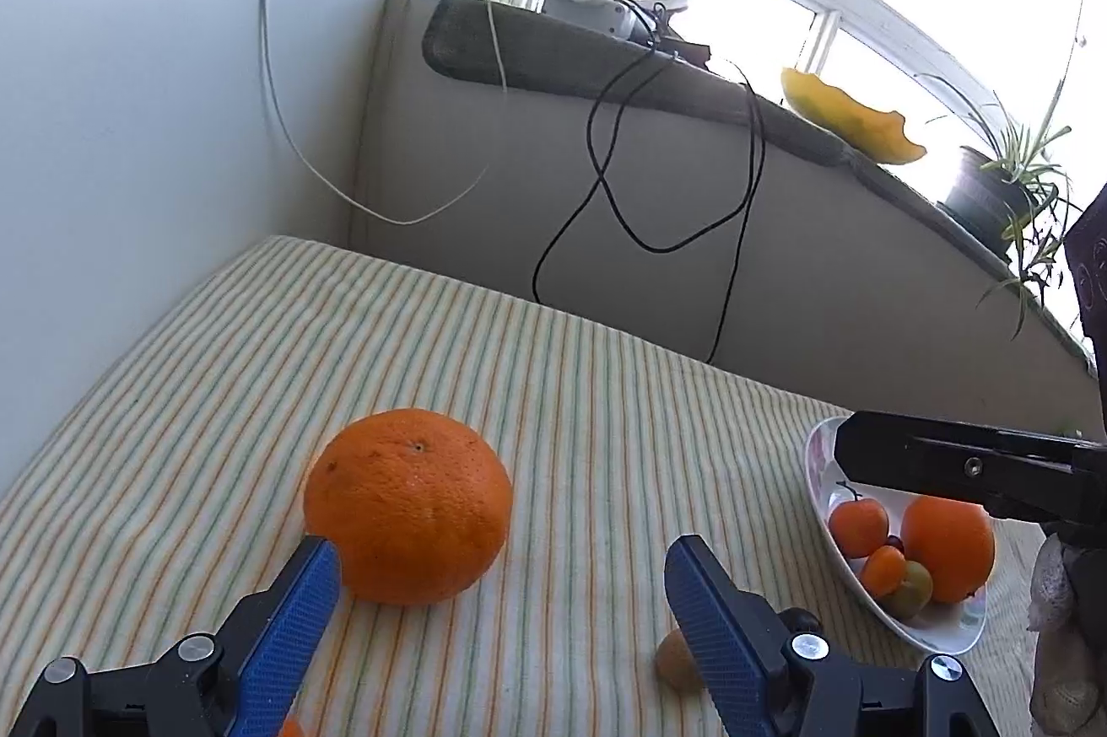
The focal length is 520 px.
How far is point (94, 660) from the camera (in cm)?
12.0
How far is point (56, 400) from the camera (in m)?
0.18
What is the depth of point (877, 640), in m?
0.20
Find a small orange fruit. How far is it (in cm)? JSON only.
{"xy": [412, 497], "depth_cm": 15.3}
